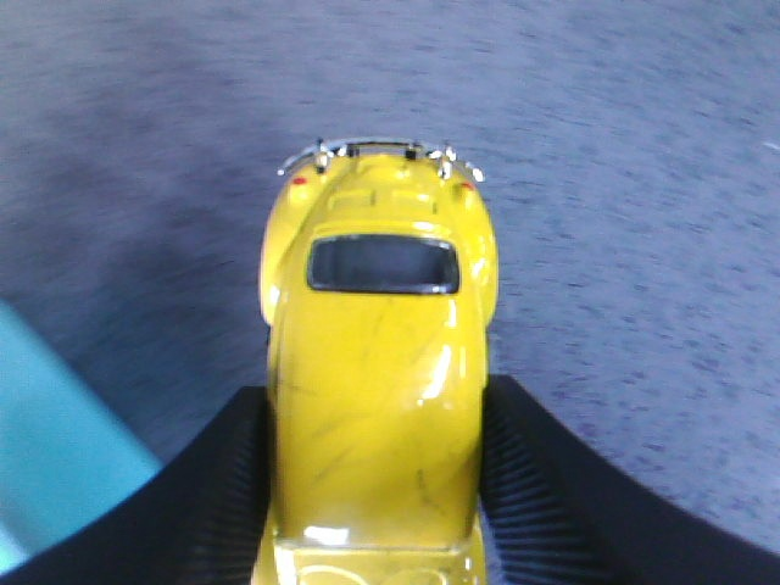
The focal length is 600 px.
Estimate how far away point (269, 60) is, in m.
0.277
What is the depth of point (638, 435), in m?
0.245
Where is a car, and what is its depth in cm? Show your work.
Pixel: (380, 256)
Edges: (267, 360), (486, 363)
Apparent span = sqrt((486 - 267)^2 + (363 - 360)^2) = 219 px
Actual span: about 3.9 cm
Distance from the camera = focal length * actual span / apparent span = 600 * 3.9 / 219 = 10.7 cm
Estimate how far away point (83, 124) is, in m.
0.289
